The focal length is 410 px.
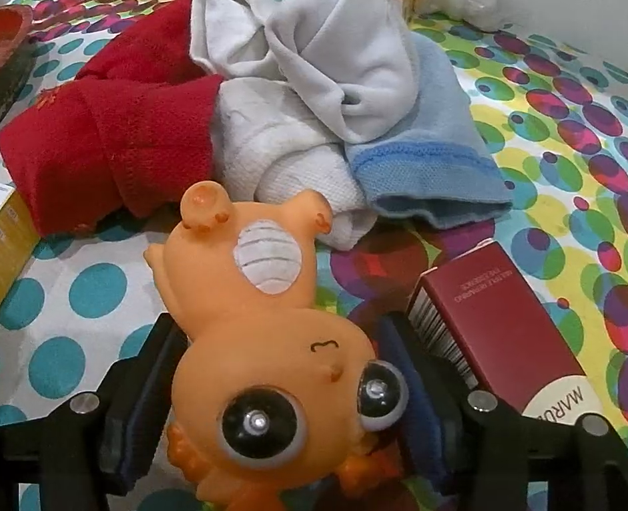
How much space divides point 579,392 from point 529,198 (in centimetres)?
9.7

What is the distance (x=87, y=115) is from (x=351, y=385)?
0.119m

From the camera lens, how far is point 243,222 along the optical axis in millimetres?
96

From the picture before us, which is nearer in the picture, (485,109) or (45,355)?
(45,355)

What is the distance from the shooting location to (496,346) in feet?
0.311

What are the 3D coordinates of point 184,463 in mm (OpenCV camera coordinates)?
(-27, 46, 78)

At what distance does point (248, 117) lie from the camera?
0.130m

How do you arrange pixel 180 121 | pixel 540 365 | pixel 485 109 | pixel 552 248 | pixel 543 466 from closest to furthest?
pixel 543 466 → pixel 540 365 → pixel 180 121 → pixel 552 248 → pixel 485 109

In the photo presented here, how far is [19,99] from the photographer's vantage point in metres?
0.216

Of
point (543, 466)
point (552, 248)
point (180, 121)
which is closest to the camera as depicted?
point (543, 466)

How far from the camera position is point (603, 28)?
0.217 metres

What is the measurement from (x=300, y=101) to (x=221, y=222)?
0.071 m

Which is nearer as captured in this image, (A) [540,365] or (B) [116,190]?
(A) [540,365]

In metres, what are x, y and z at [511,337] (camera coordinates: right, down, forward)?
(0.051, 0.022, 0.096)

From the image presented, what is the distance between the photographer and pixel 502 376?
9.0cm

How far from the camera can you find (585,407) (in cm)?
8.3

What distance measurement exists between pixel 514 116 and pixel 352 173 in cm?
11.8

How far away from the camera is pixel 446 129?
0.134 metres

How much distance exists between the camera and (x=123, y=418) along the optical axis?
70 mm

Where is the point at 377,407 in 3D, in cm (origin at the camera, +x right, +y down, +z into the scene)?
(1.4, 3.2, 8.3)

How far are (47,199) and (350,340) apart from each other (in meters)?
0.117

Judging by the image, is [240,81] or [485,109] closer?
[240,81]

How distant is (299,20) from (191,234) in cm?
7.4
